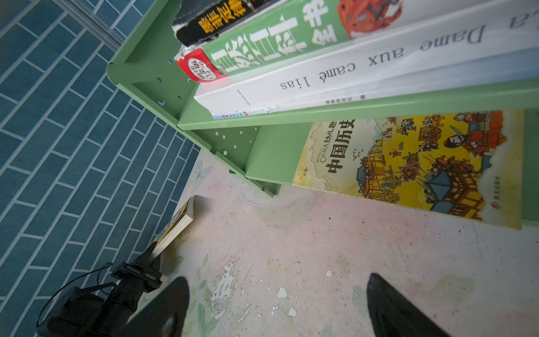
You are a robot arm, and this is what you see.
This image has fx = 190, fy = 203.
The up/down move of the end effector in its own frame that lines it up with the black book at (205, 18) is 117 mm up.
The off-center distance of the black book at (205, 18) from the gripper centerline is 41 mm to the left.
